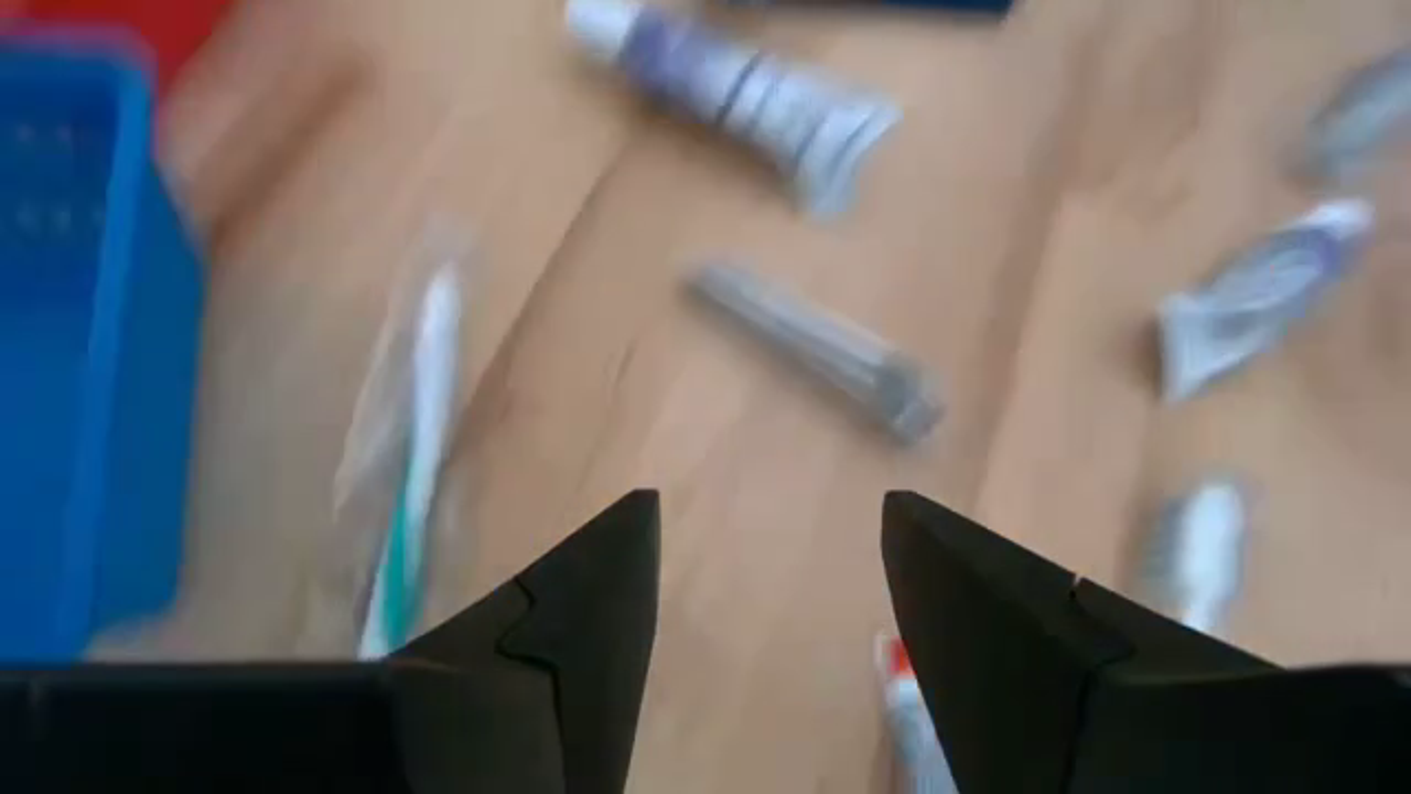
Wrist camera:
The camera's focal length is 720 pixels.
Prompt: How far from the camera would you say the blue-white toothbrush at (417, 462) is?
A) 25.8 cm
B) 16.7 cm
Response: B

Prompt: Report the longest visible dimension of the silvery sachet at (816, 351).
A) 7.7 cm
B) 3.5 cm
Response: A

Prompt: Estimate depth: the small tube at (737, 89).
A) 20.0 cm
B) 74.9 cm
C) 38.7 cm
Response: A

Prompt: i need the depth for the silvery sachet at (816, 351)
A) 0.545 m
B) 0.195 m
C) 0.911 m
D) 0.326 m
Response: B

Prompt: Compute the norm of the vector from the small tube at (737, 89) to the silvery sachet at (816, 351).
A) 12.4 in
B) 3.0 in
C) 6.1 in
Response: B

